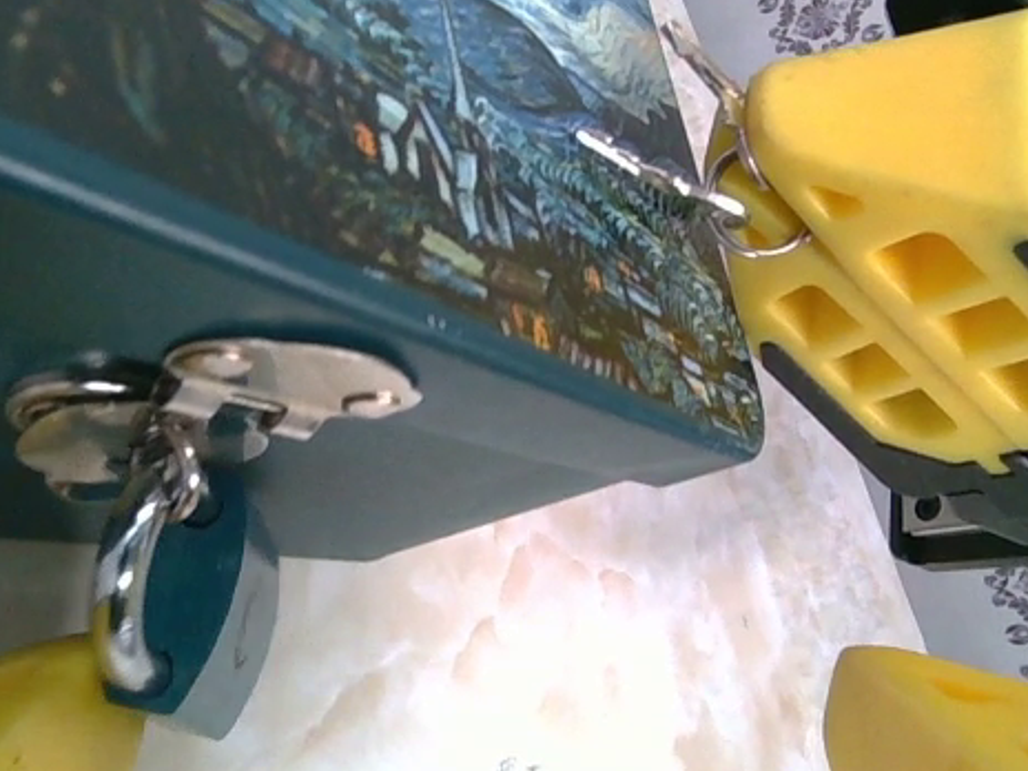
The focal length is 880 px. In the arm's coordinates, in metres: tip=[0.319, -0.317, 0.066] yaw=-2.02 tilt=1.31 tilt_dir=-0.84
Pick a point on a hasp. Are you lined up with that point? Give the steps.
Hasp: at (260, 382)
Where the gripper would land if it went straight down: (181, 749)
Offset right in the image ≈ -0.044 m (measured parallel to the ground, though from here the point appears right of the landing spot)
Offset up in the image ≈ 0.010 m
Image right, in the arm's axes = (cos(yaw), sin(yaw)) = (cos(-2.02), sin(-2.02)) = (-0.434, -0.901)
Image up, in the arm's axes = (-sin(yaw), cos(yaw)) = (0.901, -0.434)
Move = offset right × image right + offset up × image up = -0.044 × (-0.434, -0.901) + 0.010 × (0.901, -0.434) = (0.028, 0.035) m
Target = tip + move = (0.319, -0.317) + (0.028, 0.035) = (0.347, -0.282) m
Distance to move = √(0.028² + 0.035²) = 0.045 m
Lined up (within 0.02 m)? 0.045 ≥ 0.02, so no
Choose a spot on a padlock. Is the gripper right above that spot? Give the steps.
Padlock: at (193, 603)
Where the gripper would land if it went straight down: (181, 749)
Offset right in the image ≈ -0.025 m
Offset up in the image ≈ 0.004 m
Image right, in the arm's axes = (cos(yaw), sin(yaw)) = (cos(-2.02), sin(-2.02)) = (-0.434, -0.901)
Image up, in the arm's axes = (-sin(yaw), cos(yaw)) = (0.901, -0.434)
Move = offset right × image right + offset up × image up = -0.025 × (-0.434, -0.901) + 0.004 × (0.901, -0.434) = (0.014, 0.021) m
Target = tip + move = (0.319, -0.317) + (0.014, 0.021) = (0.333, -0.296) m
Distance to move = √(0.014² + 0.021²) = 0.025 m
Lined up (within 0.02 m)? 0.025 ≥ 0.02, so no
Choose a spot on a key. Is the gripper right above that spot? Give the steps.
Key: at (643, 165)
Where the gripper would land if it went straight down: (181, 749)
Offset right in the image ≈ -0.004 m
Offset up in the image ≈ 0.060 m
Image right, in the arm's axes = (cos(yaw), sin(yaw)) = (cos(-2.02), sin(-2.02)) = (-0.434, -0.901)
Image up, in the arm's axes = (-sin(yaw), cos(yaw)) = (0.901, -0.434)
Move = offset right × image right + offset up × image up = -0.004 × (-0.434, -0.901) + 0.060 × (0.901, -0.434) = (0.056, -0.022) m
Target = tip + move = (0.319, -0.317) + (0.056, -0.022) = (0.375, -0.339) m
Distance to move = √(0.056² + (-0.022)²) = 0.060 m
Lined up (within 0.02 m)? 0.060 ≥ 0.02, so no
